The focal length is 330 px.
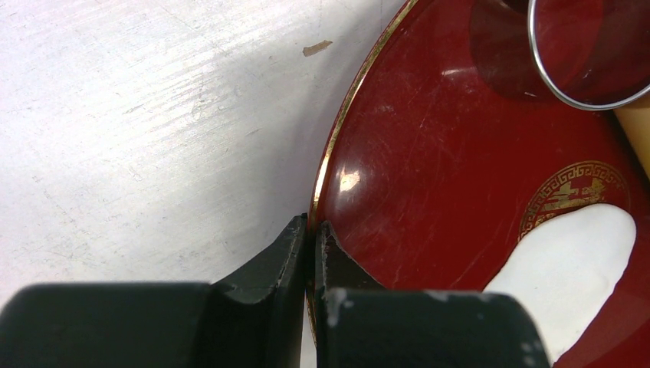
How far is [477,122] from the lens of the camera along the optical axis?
0.505ft

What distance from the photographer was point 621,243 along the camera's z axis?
192 mm

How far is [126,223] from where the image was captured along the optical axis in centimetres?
13.9

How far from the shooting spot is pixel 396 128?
0.482ft

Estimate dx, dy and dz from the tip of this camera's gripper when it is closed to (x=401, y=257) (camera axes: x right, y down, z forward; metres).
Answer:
(0.044, 0.018, 0.018)

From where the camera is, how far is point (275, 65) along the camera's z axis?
0.434 feet

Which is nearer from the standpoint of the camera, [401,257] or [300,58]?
[300,58]

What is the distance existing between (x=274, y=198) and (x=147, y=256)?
0.201 ft

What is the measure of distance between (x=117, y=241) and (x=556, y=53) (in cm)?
21.3

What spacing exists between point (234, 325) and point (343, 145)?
0.106 m

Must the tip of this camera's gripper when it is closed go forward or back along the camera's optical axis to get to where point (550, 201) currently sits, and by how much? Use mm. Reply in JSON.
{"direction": "forward", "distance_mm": 26}

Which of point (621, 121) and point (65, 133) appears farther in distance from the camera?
point (621, 121)

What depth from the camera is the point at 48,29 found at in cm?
11.6

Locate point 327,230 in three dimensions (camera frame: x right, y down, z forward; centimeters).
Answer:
(0.2, 1.6, 12.4)

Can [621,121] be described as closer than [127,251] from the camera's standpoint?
No

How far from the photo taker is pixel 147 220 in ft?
0.460

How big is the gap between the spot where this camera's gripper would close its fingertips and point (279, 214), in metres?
0.016

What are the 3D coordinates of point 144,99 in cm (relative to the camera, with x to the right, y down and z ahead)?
(-6.9, -3.4, 12.7)

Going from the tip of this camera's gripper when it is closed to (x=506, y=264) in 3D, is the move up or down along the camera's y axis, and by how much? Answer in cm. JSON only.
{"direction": "down", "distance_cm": 2.5}

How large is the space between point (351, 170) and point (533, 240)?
0.114 metres

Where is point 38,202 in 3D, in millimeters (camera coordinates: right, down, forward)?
(-113, 5, 130)

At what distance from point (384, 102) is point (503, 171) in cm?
7.4

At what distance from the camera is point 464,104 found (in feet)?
0.492

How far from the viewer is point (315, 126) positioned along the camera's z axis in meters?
0.142

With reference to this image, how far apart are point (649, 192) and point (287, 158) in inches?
8.05
